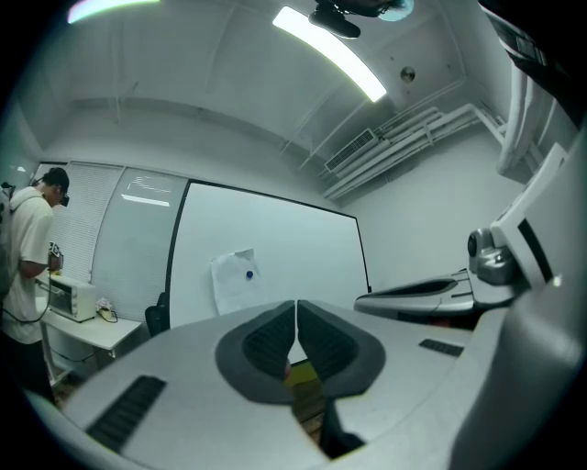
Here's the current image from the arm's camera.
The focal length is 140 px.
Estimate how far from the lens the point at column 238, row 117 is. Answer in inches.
60.8in
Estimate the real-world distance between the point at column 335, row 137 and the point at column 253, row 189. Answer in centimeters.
159.7cm
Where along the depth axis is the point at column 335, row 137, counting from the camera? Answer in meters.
1.974m
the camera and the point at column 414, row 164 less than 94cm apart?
no
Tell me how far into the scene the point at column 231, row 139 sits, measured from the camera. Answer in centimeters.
176.5cm
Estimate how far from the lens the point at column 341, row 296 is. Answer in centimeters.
78.1cm
